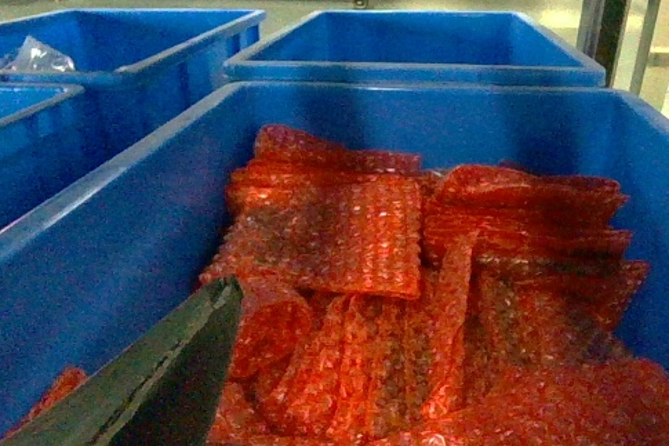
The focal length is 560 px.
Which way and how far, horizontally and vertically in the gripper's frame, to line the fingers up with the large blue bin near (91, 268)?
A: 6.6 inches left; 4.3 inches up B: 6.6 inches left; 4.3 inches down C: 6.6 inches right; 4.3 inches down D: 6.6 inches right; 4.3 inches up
B
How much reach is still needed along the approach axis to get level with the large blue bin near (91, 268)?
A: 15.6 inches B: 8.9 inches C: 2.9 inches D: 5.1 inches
D
